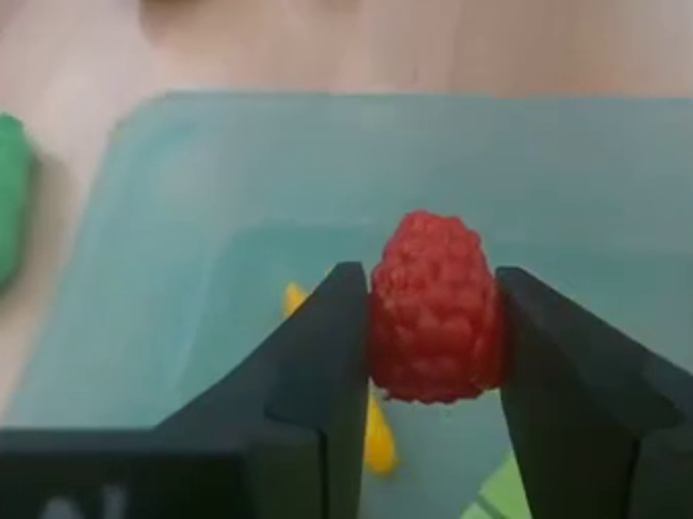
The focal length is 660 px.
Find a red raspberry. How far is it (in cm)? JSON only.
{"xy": [436, 305], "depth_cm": 9.4}
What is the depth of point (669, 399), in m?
0.064
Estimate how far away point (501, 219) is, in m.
0.237
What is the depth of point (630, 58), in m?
0.266
